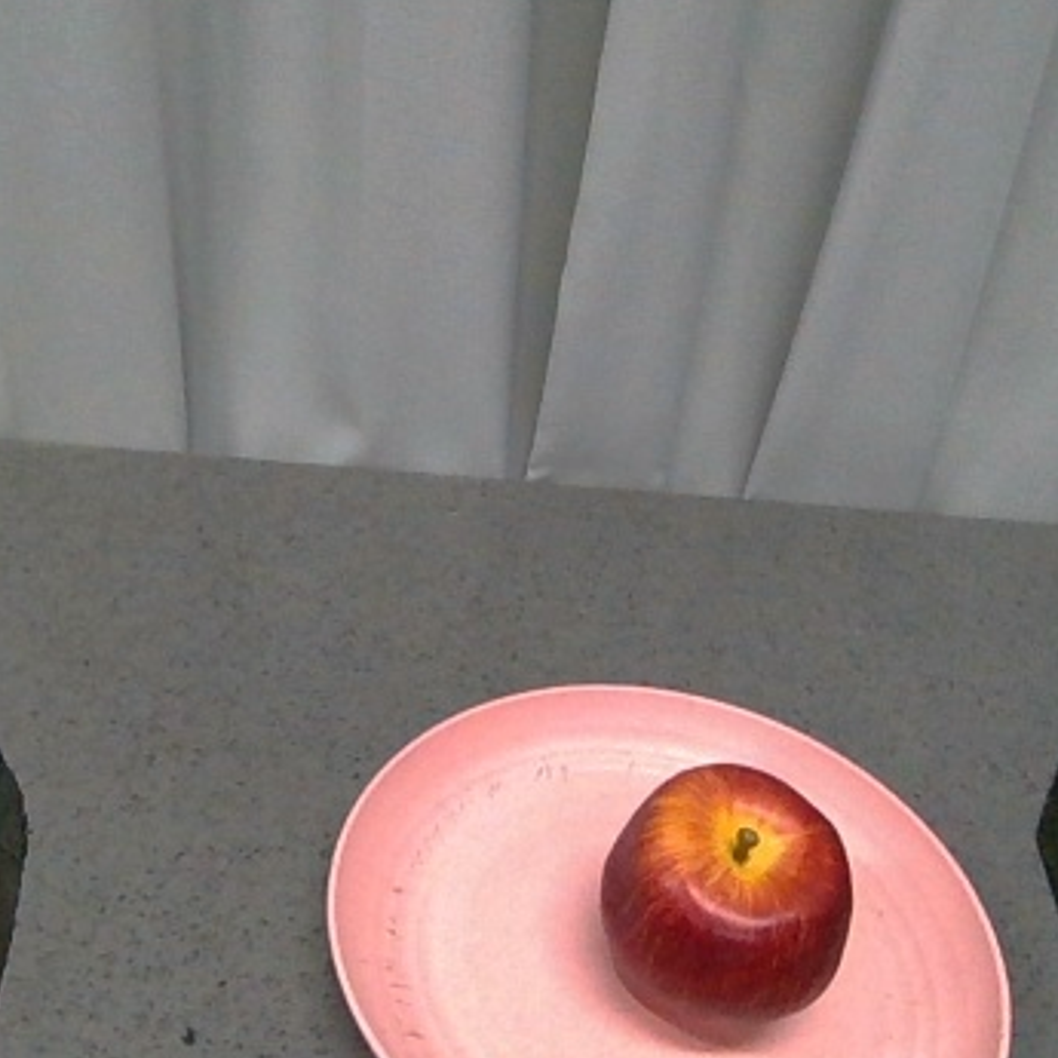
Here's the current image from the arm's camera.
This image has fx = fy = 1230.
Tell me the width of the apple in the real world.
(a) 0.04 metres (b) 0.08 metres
(b)
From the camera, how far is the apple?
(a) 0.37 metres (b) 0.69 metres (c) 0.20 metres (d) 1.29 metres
(a)
